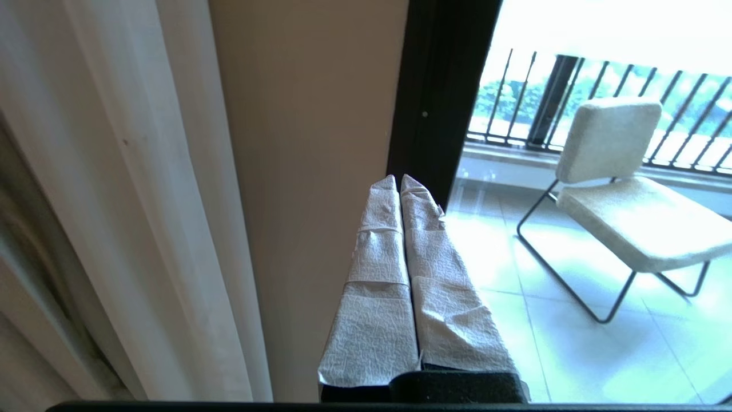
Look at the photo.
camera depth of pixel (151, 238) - 429 millimeters.
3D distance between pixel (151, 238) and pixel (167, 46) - 214 millimeters.
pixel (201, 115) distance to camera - 375 millimeters.
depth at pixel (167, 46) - 338 millimeters.
